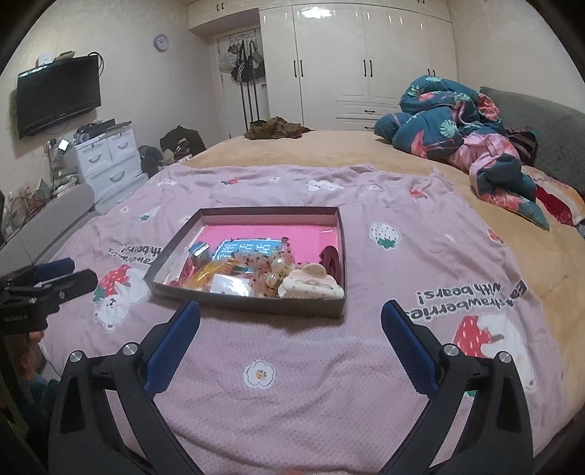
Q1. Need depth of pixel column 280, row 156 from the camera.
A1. 0.955 m

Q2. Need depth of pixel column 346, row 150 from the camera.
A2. 1.010 m

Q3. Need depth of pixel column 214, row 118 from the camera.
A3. 2.911 m

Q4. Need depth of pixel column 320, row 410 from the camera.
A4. 0.167 m

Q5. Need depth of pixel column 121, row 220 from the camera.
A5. 0.522 m

